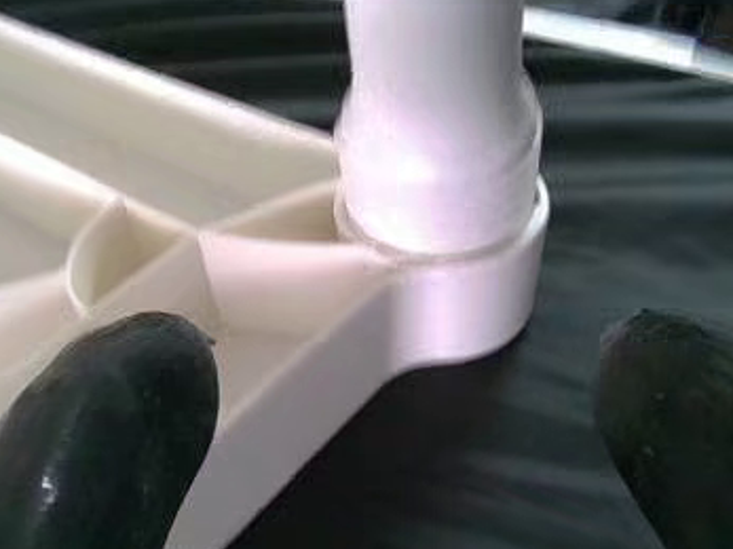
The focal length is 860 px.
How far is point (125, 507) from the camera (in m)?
0.069
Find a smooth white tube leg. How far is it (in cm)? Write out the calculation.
Position in the image: (440, 123)
Edges: (353, 69), (520, 67)
Span in the image = sqrt((520 - 353)^2 + (69 - 67)^2) = 167 px
Real span: about 3.6 cm
Depth = focal length * real span / span in the image = 860 * 3.6 / 167 = 18.5 cm
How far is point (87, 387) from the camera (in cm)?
7.4
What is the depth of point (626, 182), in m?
0.292
